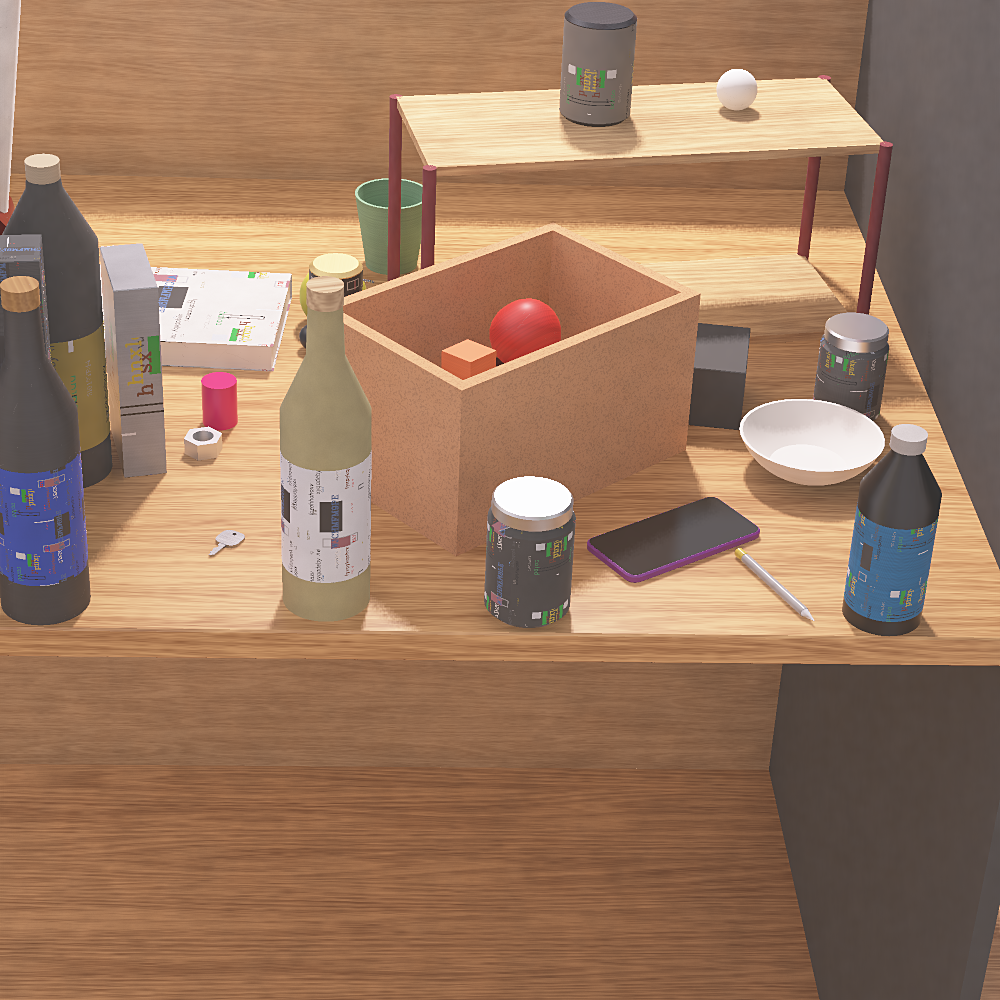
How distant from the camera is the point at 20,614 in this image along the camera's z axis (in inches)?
73.49

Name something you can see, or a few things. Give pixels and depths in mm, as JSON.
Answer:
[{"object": "cup", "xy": [378, 223], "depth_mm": 2424}, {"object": "bottle", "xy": [325, 471], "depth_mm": 1811}]

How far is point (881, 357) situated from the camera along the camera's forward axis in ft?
7.131

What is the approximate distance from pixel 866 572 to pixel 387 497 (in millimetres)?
447

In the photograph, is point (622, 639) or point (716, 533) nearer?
point (622, 639)

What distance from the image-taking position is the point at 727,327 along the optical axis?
224.4 cm

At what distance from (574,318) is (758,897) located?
1071mm

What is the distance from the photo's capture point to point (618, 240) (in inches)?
100.98

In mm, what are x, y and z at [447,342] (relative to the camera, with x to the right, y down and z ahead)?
(-51, -152, 2140)

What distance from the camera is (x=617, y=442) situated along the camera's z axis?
2.079 meters

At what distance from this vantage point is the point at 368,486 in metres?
1.850

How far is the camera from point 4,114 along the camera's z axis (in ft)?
6.635

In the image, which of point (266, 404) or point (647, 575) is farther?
point (266, 404)

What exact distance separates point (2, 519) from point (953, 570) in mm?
838

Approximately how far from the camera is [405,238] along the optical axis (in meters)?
2.438

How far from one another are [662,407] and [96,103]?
0.899 meters

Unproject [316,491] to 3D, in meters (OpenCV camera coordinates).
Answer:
(-0.151, -0.007, 1.821)

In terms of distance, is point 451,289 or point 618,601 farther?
point 451,289
